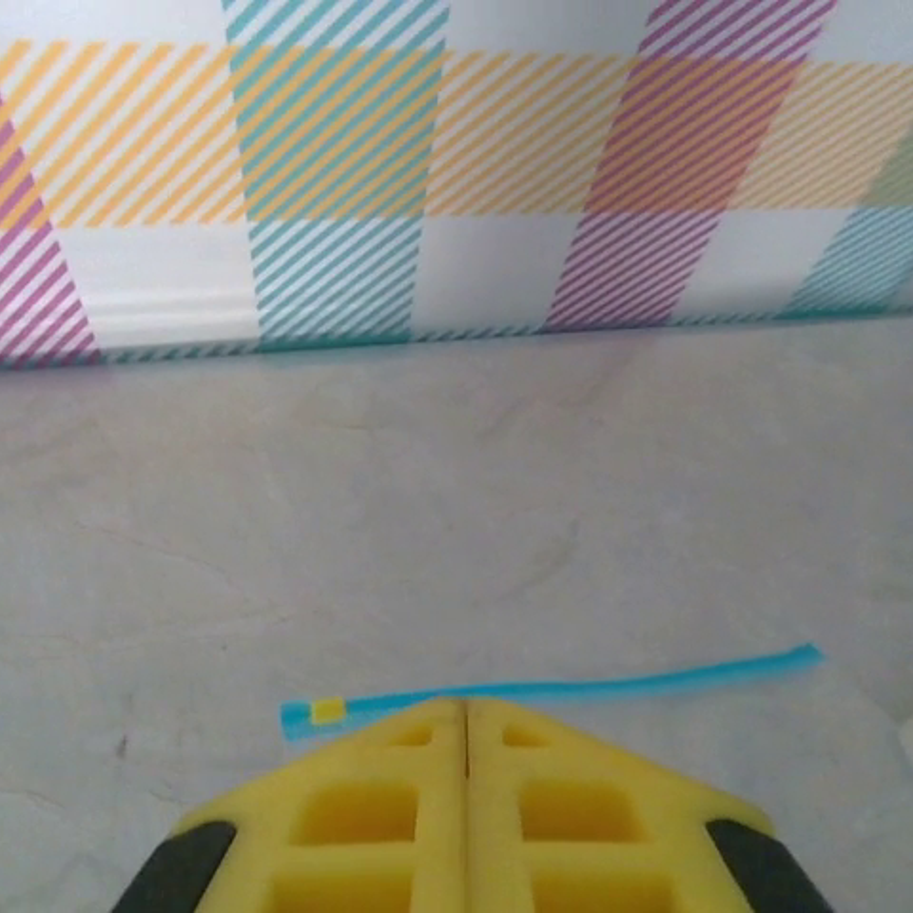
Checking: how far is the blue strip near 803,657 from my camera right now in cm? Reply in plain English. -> The estimated depth of the blue strip near 803,657 from the camera is 37.0 cm.
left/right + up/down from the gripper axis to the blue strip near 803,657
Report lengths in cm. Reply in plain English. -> The sideways and vertical offset from the gripper's axis to the blue strip near 803,657 is 17.1 cm right and 17.9 cm down.
